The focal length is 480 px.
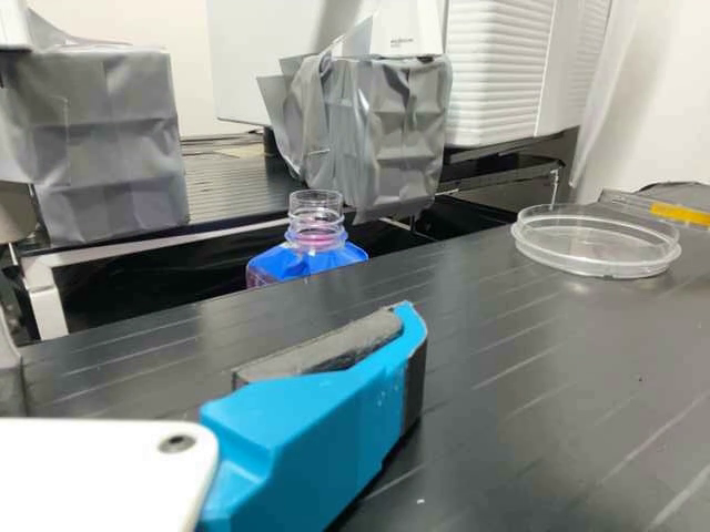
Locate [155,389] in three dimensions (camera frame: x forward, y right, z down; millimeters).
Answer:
(172, -70, 43)

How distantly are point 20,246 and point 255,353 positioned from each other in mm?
200

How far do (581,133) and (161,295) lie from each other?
60.4 centimetres

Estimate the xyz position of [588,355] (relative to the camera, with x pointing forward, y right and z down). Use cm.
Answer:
(19.6, 9.4, 3.6)

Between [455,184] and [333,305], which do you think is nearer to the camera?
[333,305]

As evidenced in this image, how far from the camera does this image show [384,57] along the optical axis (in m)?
0.404

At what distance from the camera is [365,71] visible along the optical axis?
359 mm

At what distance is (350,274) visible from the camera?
10.66 inches

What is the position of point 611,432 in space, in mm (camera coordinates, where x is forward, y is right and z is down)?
(153, 80, 52)

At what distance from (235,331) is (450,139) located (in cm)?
30.2

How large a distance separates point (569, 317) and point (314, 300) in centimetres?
12.1

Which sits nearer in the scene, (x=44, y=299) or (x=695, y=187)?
(x=44, y=299)

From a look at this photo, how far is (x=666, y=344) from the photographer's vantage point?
0.674 ft

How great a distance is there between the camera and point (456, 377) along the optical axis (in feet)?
0.591

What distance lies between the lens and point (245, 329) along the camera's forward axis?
21.2 centimetres

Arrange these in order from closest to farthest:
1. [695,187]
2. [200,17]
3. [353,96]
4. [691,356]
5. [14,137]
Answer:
[691,356], [14,137], [353,96], [695,187], [200,17]

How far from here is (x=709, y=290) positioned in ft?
0.845

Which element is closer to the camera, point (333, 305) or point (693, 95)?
point (333, 305)

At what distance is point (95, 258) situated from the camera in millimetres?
311

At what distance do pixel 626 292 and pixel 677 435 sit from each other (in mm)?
117

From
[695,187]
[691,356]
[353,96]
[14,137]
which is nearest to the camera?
[691,356]

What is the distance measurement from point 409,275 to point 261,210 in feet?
0.544

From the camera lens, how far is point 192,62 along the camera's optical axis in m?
0.826
